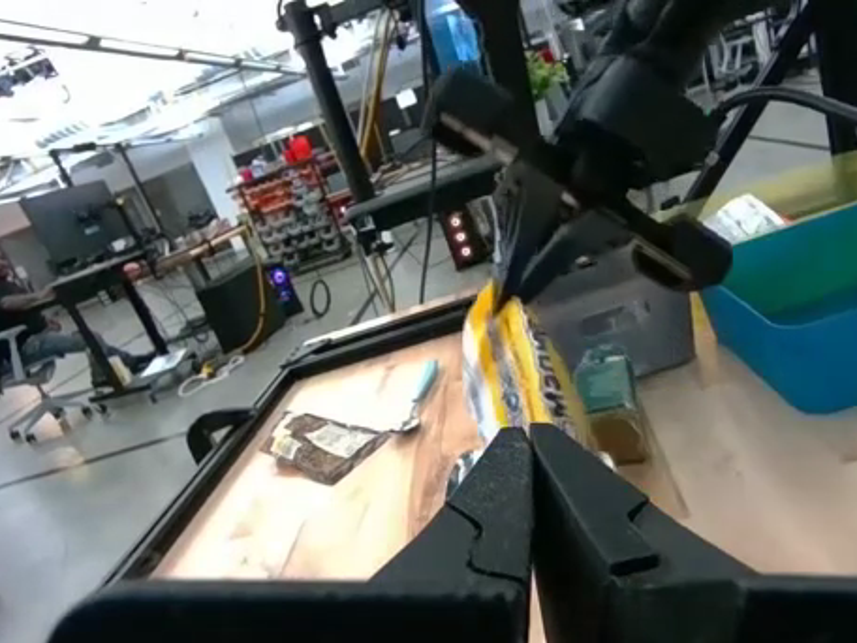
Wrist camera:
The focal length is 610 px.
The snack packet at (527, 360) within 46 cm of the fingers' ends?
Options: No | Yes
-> Yes
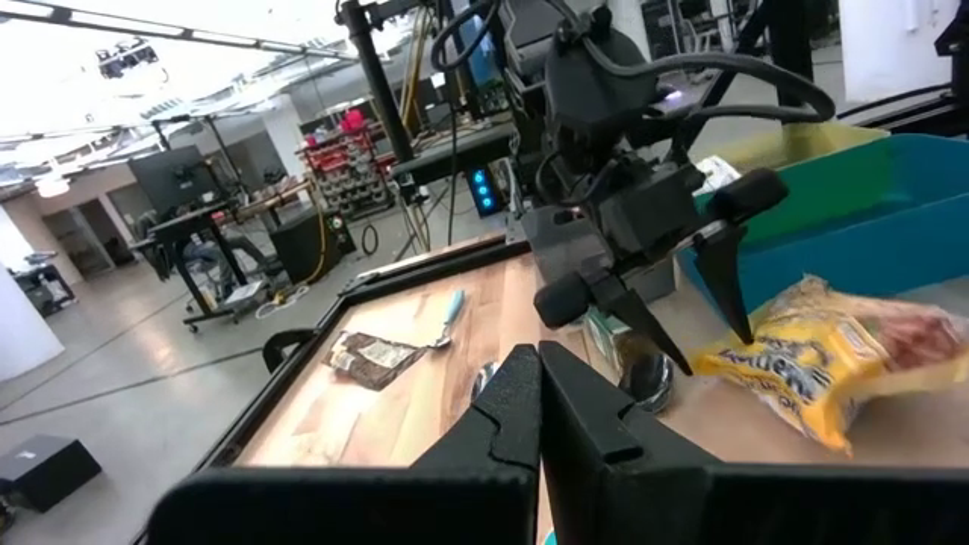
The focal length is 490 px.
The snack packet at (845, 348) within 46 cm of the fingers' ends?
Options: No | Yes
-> Yes
